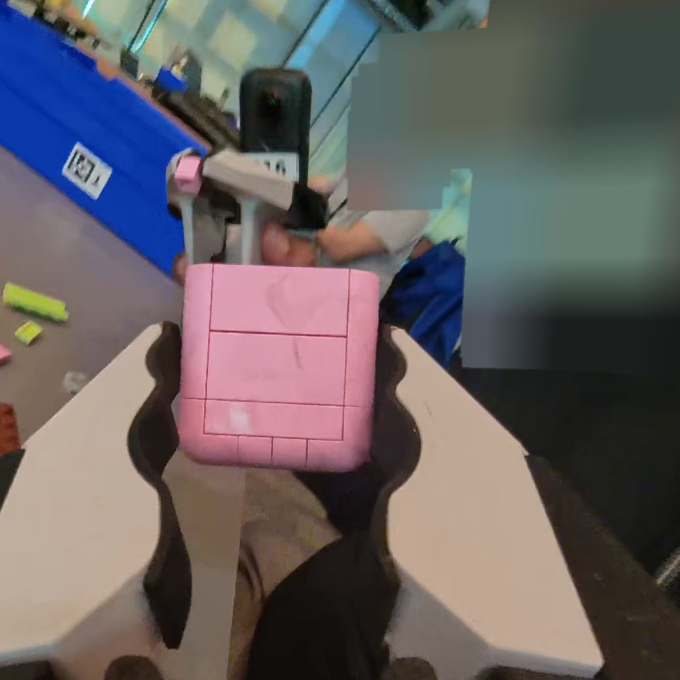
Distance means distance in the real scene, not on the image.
Input: Judging from the image, how far is pixel x=105, y=165 from pixel x=483, y=584?
Output: Approximately 51.0cm
Input: What depth does the camera see pixel x=313, y=331 at?
Output: Approximately 12.6cm
Input: how far away is pixel x=105, y=165 from the camera in this shot
Output: Approximately 48.3cm
Input: As seen in the photo, which lies farther from the camera: pixel x=543, y=597 or pixel x=608, y=526?
Output: Pixel x=608, y=526
